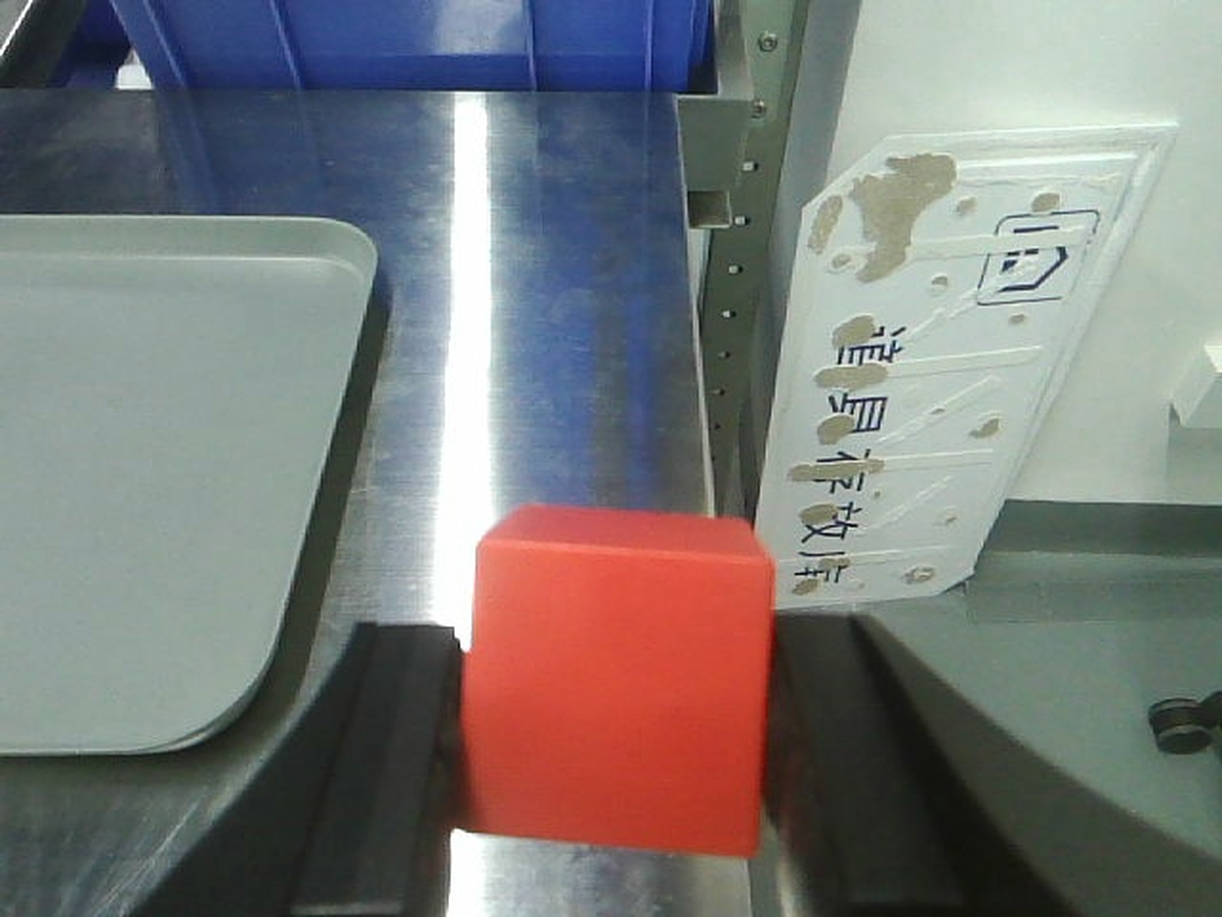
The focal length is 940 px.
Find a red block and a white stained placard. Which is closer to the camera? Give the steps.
Red block: at (617, 667), depth ≈ 10.4 cm
White stained placard: at (957, 258), depth ≈ 85.9 cm
Compare the depths: 10.4 < 85.9
Answer: red block
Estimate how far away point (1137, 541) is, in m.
1.228
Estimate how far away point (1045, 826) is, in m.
0.074
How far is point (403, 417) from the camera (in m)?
0.367
